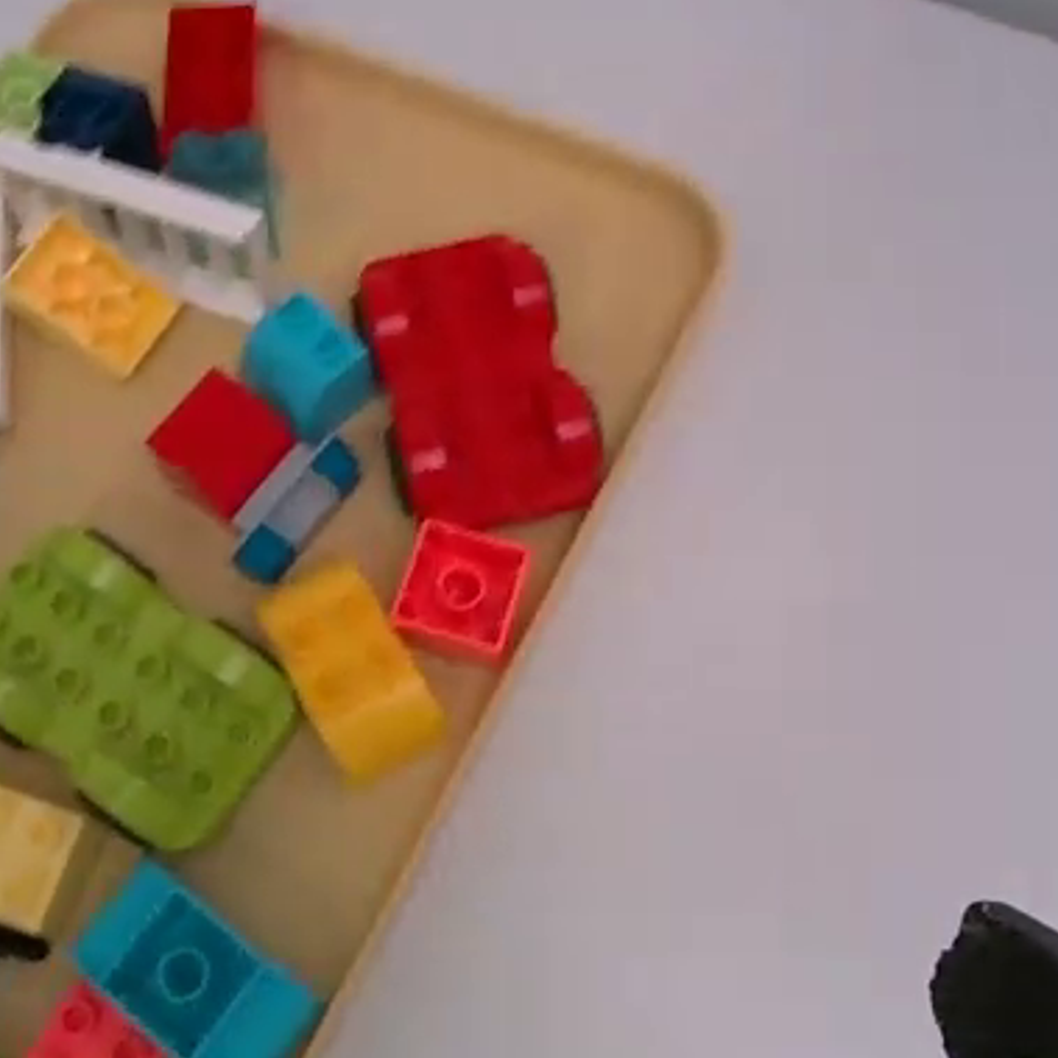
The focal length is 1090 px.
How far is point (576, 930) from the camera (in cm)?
29.4
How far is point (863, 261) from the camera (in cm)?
36.0
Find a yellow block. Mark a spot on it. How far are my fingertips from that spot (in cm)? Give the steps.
Where the fingertips would meet: at (409, 961), depth ≈ 9.5 cm
Yellow block: at (364, 693), depth ≈ 29.8 cm
Forward = object depth − fingertip depth = 29.8 − 9.5 = 20.3 cm
Right of the fingertips ≈ -1.1 cm
Down from the fingertips ≈ 0.0 cm
Straight-line distance = √(forward² + right² + down²) = √(20.3² + (-1.1)² + 0.0²) = 20.3 cm
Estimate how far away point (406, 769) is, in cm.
31.0
